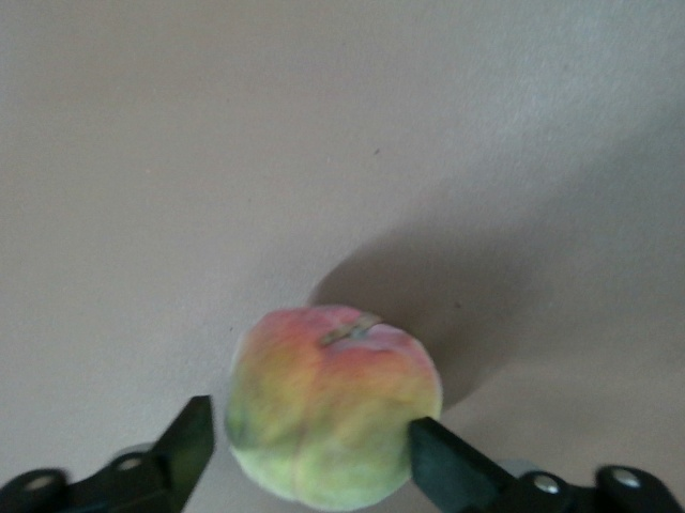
What is the distance between the camera and the spot at (553,36)? Measure in centimetres. Round it. -> 15 cm
What is the distance between the camera and the spot at (633,21)? Measure in centimetres. Round it. -> 15 cm
What is the distance between the camera and the spot at (254,465)? Measure in centimetres. Round it. -> 13 cm
